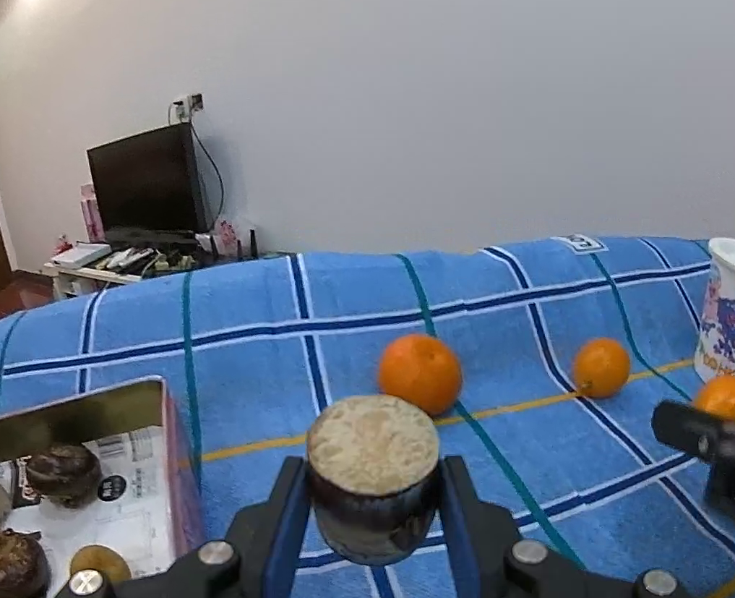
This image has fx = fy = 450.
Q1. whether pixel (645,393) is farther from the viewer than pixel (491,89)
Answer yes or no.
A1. No

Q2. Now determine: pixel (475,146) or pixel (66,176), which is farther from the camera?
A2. Pixel (66,176)

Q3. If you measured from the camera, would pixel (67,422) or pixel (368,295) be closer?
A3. Pixel (67,422)

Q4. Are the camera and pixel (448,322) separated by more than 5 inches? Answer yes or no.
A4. Yes

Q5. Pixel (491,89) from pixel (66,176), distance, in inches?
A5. 97.9 inches

